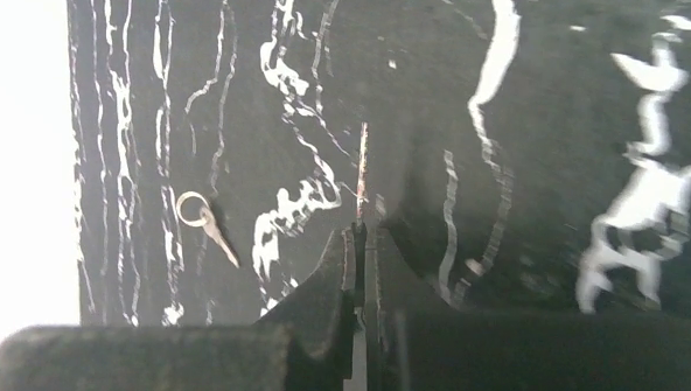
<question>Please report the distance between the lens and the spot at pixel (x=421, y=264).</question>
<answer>Close to 151 mm.</answer>
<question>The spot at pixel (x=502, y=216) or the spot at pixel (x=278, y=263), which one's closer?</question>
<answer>The spot at pixel (x=502, y=216) sits closer.</answer>
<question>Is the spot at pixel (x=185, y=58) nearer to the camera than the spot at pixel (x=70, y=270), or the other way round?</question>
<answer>The nearer one is the spot at pixel (x=185, y=58).</answer>
